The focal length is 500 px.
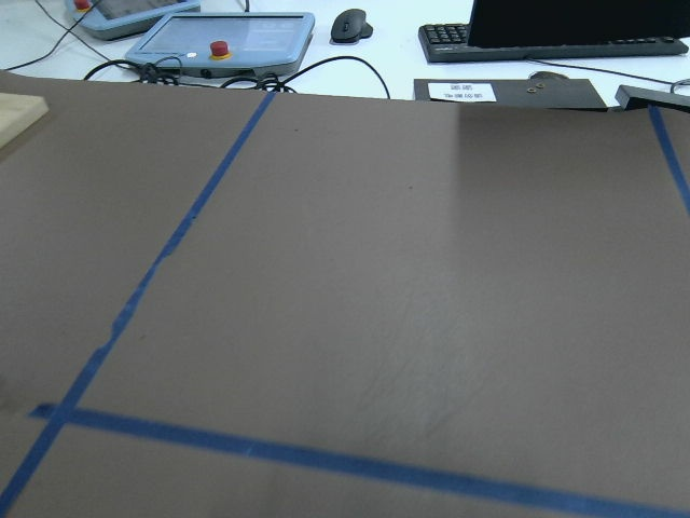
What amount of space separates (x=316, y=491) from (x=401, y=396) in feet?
0.234

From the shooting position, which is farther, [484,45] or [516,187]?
[484,45]

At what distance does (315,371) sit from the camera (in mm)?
305

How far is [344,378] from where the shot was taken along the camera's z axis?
0.301 m

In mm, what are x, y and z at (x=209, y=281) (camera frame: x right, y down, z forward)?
(-99, 17, 360)

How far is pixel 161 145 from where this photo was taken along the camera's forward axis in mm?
490

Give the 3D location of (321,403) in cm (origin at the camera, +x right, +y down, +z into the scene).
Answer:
(-1.4, 8.5, 29.0)

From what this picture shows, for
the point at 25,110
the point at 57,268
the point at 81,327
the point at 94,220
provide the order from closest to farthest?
the point at 81,327, the point at 57,268, the point at 94,220, the point at 25,110

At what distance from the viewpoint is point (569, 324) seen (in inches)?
12.88

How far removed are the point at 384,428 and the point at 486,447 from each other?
0.183 ft

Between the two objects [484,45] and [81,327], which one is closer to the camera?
[81,327]

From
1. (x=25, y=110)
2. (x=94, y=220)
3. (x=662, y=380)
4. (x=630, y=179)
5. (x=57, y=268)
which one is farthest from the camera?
(x=25, y=110)

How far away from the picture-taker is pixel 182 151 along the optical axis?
48.2 centimetres

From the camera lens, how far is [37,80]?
593 millimetres

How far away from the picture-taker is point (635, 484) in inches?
10.03

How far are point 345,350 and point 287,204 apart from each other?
0.510ft

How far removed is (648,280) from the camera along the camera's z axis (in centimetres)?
35.4

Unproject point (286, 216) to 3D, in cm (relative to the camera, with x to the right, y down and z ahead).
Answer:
(-4.9, -3.4, 41.1)

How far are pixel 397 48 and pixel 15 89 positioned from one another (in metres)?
0.606

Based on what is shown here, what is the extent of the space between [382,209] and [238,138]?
177 mm

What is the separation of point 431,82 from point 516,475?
0.518 m

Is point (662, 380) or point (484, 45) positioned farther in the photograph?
point (484, 45)

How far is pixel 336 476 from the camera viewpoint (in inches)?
10.24
